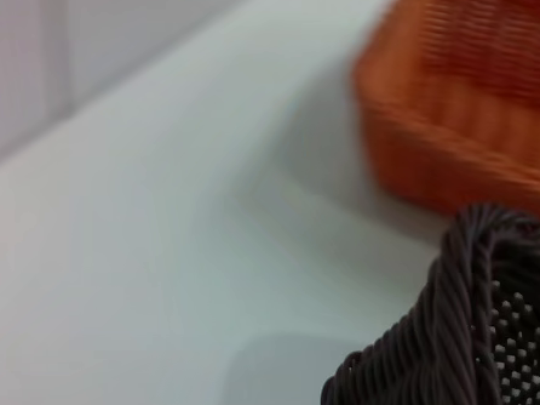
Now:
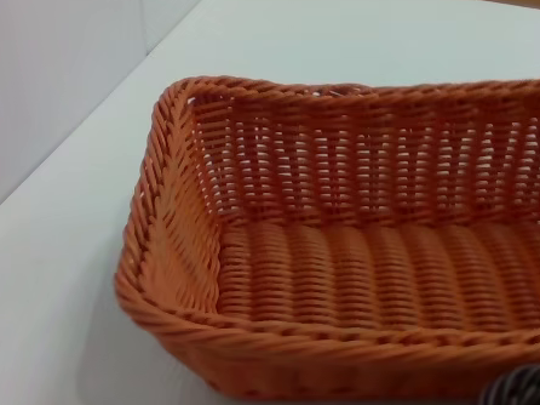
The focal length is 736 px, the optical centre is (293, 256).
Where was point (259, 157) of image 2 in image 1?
[478, 22]
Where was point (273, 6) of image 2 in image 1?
out of view
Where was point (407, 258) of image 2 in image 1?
out of view
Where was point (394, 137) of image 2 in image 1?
out of view
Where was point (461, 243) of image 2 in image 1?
out of view
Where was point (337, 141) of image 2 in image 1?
out of view
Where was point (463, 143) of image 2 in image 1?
out of view
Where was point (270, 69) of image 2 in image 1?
out of view
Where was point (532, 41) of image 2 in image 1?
out of view
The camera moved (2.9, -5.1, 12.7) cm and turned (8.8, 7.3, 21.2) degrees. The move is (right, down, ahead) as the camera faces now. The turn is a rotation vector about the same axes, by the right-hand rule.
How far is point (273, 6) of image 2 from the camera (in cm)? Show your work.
In image 1: out of view, so can't triangulate
Depth by eye: about 71.7 cm
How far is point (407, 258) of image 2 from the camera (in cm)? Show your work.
In image 1: out of view, so can't triangulate
Depth by eye: about 45.0 cm
